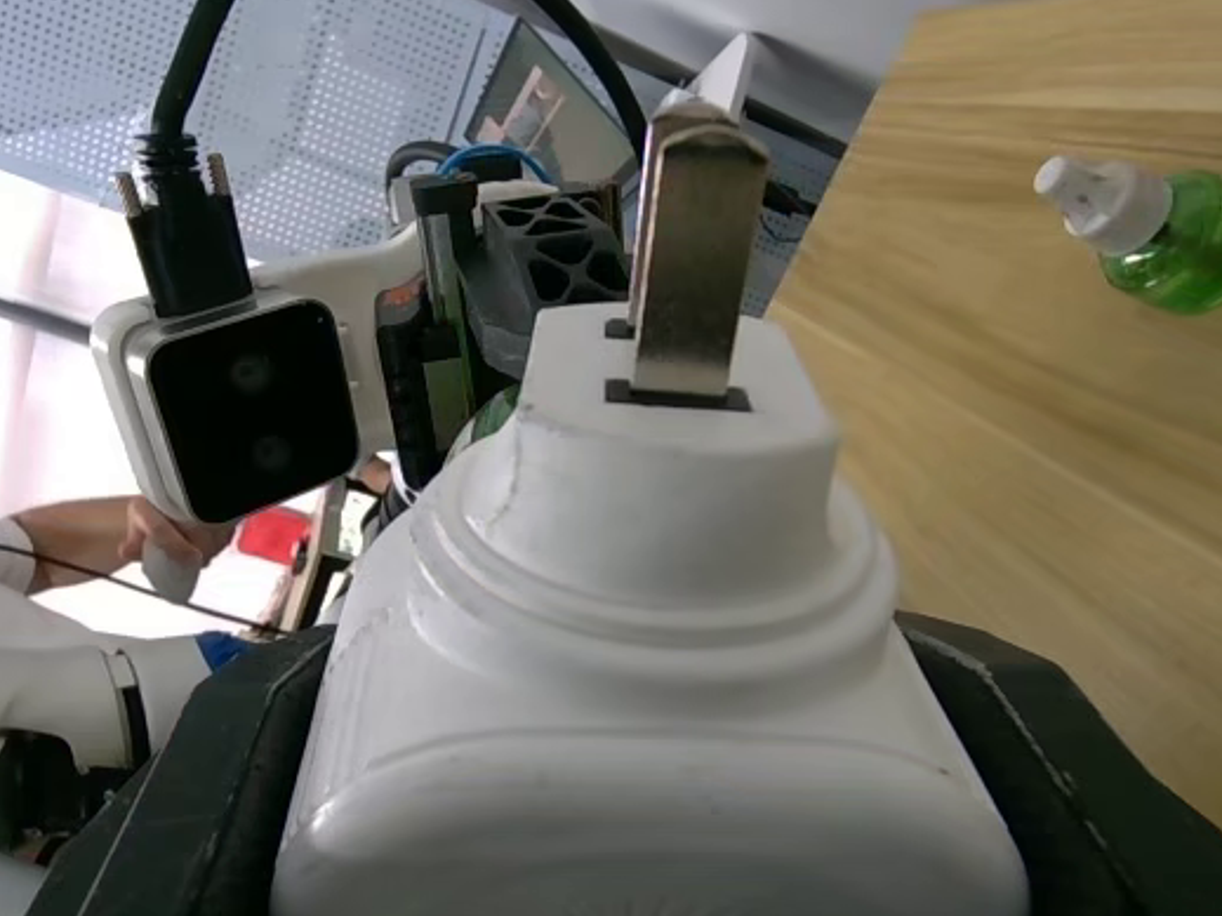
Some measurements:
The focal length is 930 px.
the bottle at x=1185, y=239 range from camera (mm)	324
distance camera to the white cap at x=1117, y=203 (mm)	317
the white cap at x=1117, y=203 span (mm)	46
